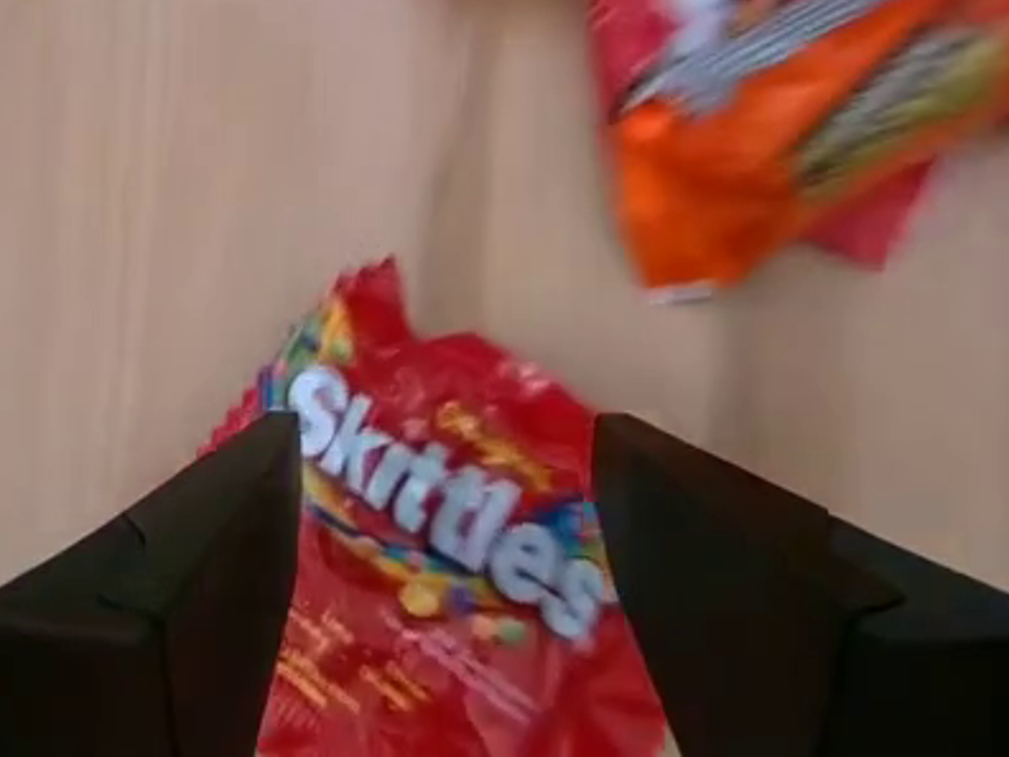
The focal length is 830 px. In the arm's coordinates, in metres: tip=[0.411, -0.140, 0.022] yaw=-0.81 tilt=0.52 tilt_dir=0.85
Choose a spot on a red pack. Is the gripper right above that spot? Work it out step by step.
Red pack: pixel (462, 653)
Going straight down, the gripper lands at: (459, 449)
Offset right in the picture ≈ 0.000 m
Offset up in the picture ≈ -0.029 m
Picture right, in the arm's axes = (cos(yaw), sin(yaw)) = (cos(-0.81), sin(-0.81)) = (0.689, -0.724)
Picture up, in the arm's axes = (-sin(yaw), cos(yaw)) = (0.724, 0.689)
Move = offset right × picture right + offset up × picture up = 0.000 × (0.689, -0.724) + (-0.029) × (0.724, 0.689) = (-0.021, -0.020) m
Goal = tip + move = (0.411, -0.140) + (-0.021, -0.020) = (0.390, -0.160) m
Distance to move = √((-0.021)² + (-0.020)²) = 0.029 m
Lined up (within 0.02 m)? 0.029 ≥ 0.02, so no
